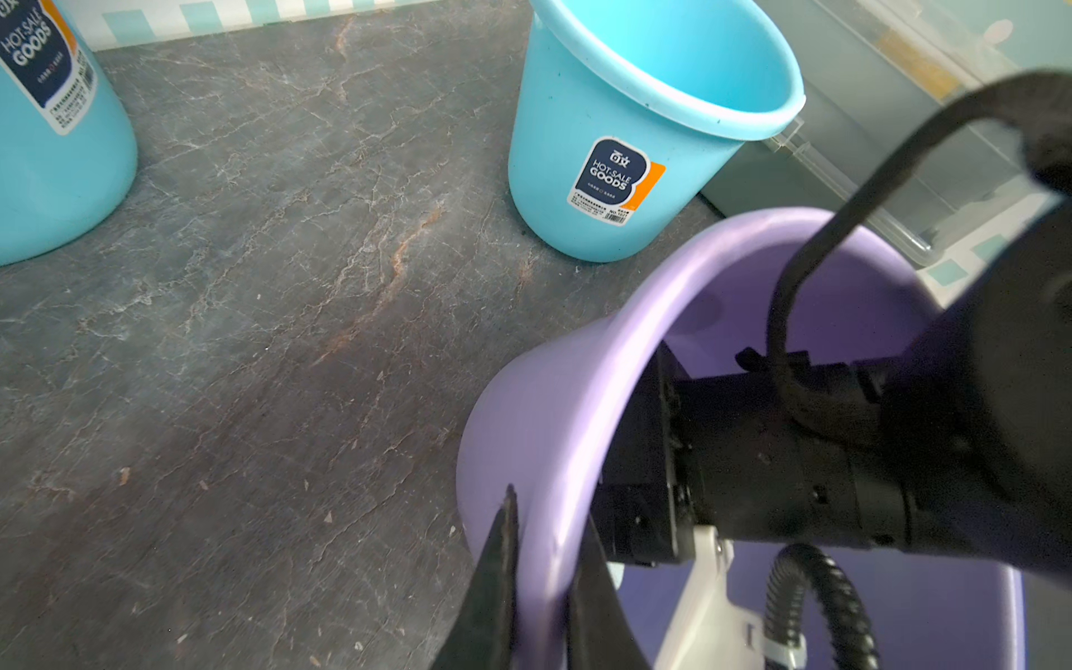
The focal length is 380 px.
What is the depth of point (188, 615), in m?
0.197
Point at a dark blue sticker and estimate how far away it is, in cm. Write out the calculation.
Position in the image: (616, 166)
Edge pixels: (599, 200), (626, 146)
Size in the image = √((626 − 599)² + (200 − 146)²) = 60 px
True size ≈ 4.3 cm
Depth = focal length × true size ÷ size in the image = 380 × 4.3 ÷ 60 = 27.2 cm
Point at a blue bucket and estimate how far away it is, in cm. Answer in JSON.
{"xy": [653, 82], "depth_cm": 20.5}
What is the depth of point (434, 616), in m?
0.225
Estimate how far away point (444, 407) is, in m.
0.280
